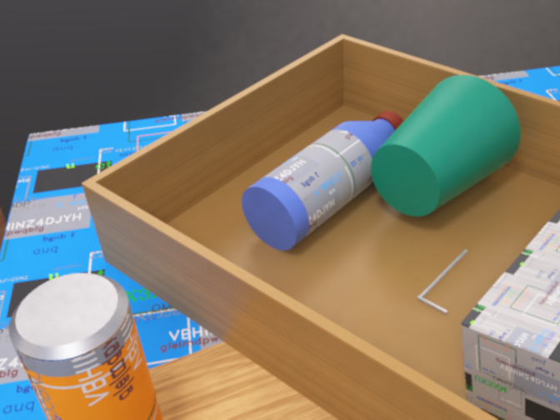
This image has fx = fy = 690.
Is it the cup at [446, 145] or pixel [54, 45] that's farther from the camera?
pixel [54, 45]
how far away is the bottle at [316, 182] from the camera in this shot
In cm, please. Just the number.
51.7
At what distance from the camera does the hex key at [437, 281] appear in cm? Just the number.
49.3
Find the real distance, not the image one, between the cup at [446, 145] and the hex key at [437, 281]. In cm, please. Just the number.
10.0
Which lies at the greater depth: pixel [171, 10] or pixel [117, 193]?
pixel [171, 10]
